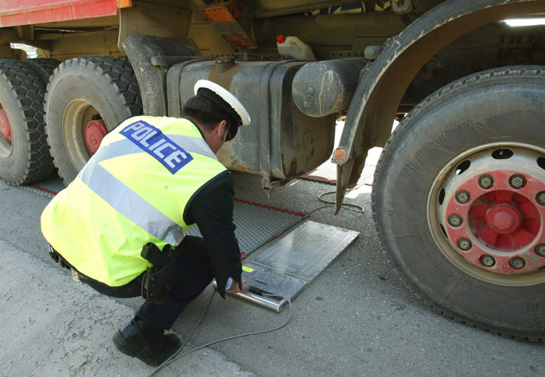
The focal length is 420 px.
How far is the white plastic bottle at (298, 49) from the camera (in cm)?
348.2
